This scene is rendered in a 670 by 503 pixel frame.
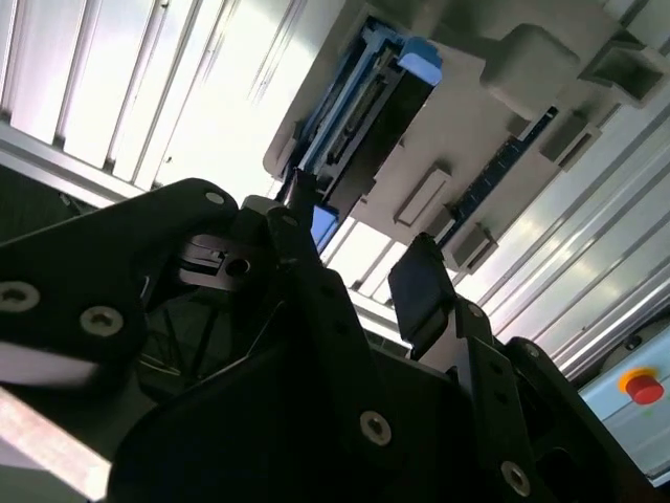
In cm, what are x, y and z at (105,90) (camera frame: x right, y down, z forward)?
(-17.1, -11.9, 30.9)

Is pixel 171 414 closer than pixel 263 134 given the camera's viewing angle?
Yes

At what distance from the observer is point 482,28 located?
28.1cm

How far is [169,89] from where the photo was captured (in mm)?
309

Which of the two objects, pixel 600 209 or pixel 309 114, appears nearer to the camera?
pixel 309 114

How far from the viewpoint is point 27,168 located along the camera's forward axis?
1.100 feet

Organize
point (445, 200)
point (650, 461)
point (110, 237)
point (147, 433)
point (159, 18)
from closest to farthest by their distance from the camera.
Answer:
1. point (147, 433)
2. point (110, 237)
3. point (159, 18)
4. point (445, 200)
5. point (650, 461)

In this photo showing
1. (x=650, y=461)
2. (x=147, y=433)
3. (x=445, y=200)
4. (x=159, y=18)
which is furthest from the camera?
(x=650, y=461)

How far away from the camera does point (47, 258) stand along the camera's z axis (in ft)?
0.220

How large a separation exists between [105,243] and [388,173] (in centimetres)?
27.9

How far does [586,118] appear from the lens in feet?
1.028

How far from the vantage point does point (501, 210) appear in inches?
13.98

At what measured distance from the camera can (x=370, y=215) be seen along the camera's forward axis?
1.162 feet

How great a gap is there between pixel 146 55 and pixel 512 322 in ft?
1.339

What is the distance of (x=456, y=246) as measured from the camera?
0.369 metres

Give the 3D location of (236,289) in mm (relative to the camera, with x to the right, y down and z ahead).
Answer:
(-24, 10, 103)

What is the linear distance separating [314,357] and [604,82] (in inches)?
11.78

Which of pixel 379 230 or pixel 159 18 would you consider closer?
pixel 159 18

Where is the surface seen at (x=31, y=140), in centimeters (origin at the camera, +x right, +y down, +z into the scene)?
(-23.9, -8.6, 32.5)

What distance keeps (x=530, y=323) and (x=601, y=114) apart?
214 millimetres

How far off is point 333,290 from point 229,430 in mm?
36

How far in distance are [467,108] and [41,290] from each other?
1.005 feet

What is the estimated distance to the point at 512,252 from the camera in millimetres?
385
